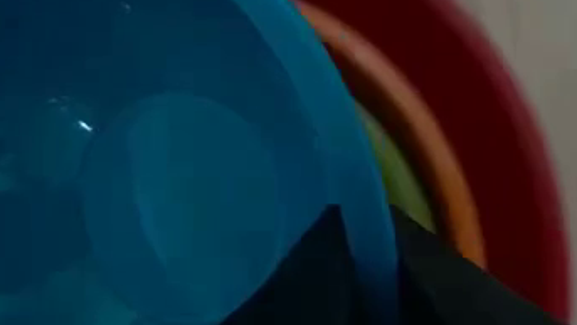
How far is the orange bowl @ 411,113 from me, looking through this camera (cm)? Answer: Around 18.3 centimetres.
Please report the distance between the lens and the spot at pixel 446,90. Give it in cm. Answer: Depth: 17.9 centimetres.
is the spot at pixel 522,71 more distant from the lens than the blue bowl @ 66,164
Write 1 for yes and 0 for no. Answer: 1
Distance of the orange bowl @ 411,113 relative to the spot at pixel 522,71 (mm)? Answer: Somewhere around 119 millimetres.
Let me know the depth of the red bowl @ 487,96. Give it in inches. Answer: Maybe 6.7 inches.
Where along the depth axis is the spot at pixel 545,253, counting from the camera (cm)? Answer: Roughly 16.1 centimetres from the viewpoint.
